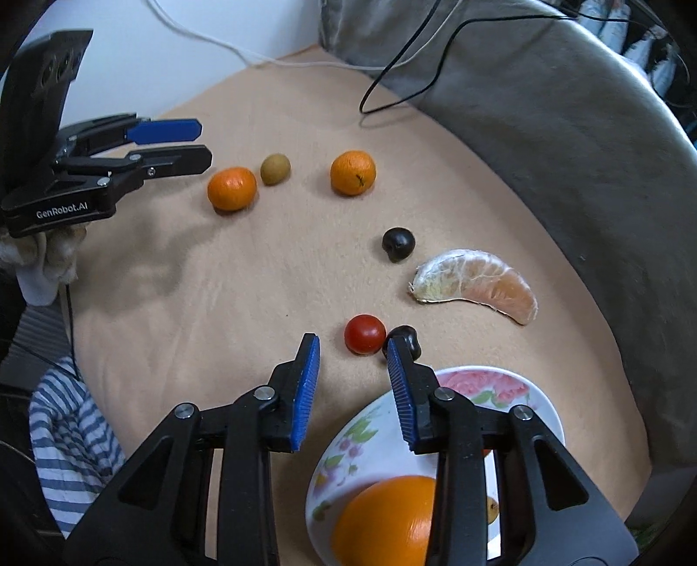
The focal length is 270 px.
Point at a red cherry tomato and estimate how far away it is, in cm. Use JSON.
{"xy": [364, 333], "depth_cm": 15.8}
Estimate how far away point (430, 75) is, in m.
0.227
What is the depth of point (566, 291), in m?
0.195
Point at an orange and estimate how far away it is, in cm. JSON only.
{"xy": [352, 173], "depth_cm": 19.2}
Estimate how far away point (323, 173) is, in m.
0.222
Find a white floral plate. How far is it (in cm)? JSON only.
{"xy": [369, 450], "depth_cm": 13.3}
